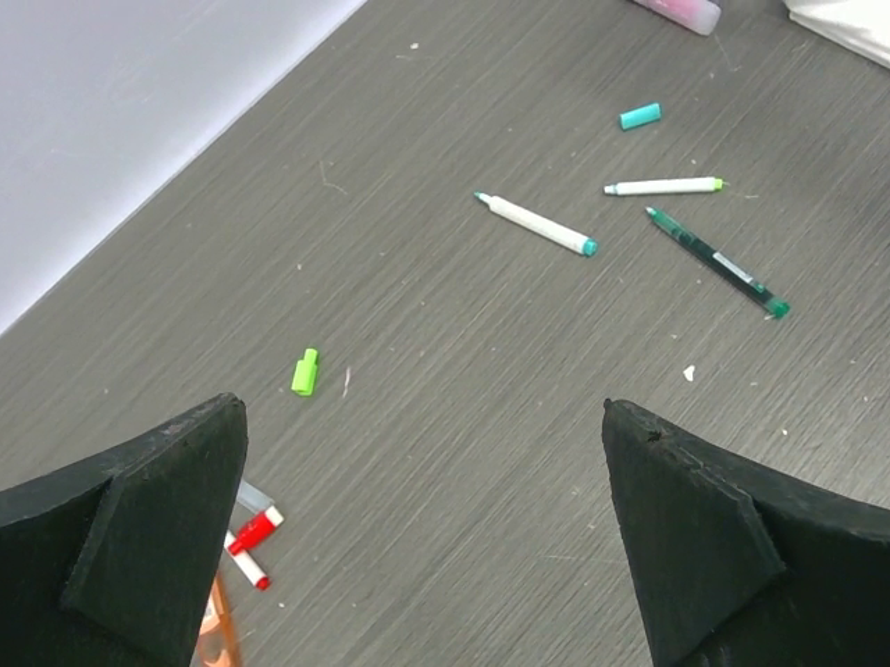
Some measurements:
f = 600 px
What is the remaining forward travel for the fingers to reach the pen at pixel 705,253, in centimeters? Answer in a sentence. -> The forward distance from the fingertips along the gripper's pointing direction to the pen at pixel 705,253 is 22.4 centimeters.
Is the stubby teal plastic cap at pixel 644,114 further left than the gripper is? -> no
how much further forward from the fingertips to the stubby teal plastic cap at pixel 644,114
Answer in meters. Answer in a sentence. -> The remaining forward travel before the fingers are even with the stubby teal plastic cap at pixel 644,114 is 0.353 meters.
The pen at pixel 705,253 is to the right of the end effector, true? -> yes
